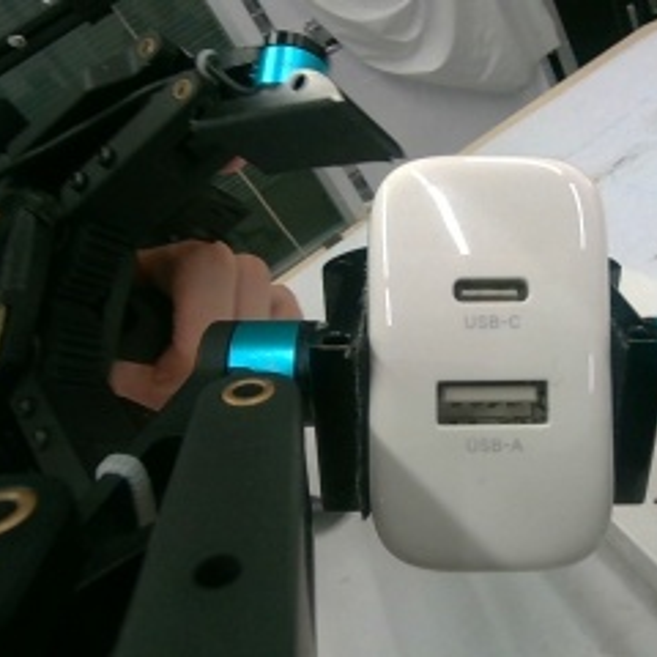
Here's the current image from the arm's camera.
How far back from the lens is the white USB charger at [483, 217]? Answer in millimetres.
=> The distance from the camera to the white USB charger at [483, 217] is 87 mm.
real length of the white USB charger at [483, 217]? Answer in millimetres.
=> The longest side of the white USB charger at [483, 217] is approximately 61 mm.
Width of the white USB charger at [483, 217] greater than 60 mm?
=> no
